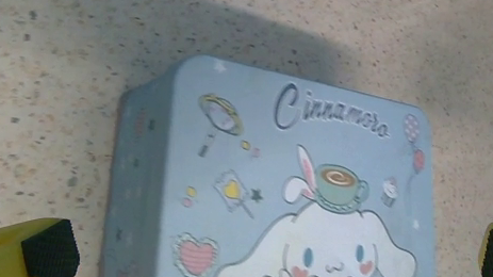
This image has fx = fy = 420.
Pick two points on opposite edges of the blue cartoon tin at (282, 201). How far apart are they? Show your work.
True span ≈ 18.1 cm
Edge pixels: (110, 201), (431, 201)
Apparent span = 431 − 110 = 321 px
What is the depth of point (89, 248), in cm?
20.1
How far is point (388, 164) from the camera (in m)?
0.230
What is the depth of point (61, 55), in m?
0.207
